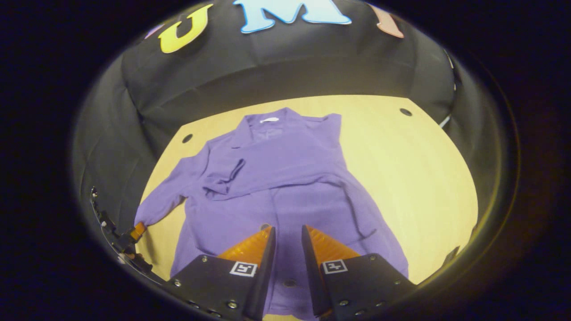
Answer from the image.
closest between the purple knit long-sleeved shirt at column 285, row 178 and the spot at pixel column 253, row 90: purple knit long-sleeved shirt at column 285, row 178
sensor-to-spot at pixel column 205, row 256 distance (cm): 7
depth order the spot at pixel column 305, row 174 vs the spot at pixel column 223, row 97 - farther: spot at pixel column 223, row 97
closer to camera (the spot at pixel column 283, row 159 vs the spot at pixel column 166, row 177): spot at pixel column 283, row 159
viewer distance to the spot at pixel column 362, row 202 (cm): 20
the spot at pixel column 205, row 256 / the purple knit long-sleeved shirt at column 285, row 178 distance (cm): 19
